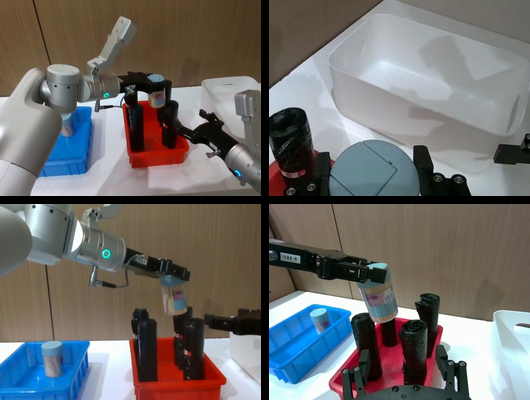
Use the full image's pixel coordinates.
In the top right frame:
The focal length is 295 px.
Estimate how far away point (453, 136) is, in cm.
40.8
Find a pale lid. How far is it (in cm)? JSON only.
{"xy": [373, 182], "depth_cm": 16.1}
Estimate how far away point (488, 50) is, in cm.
51.7
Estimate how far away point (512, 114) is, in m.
0.46
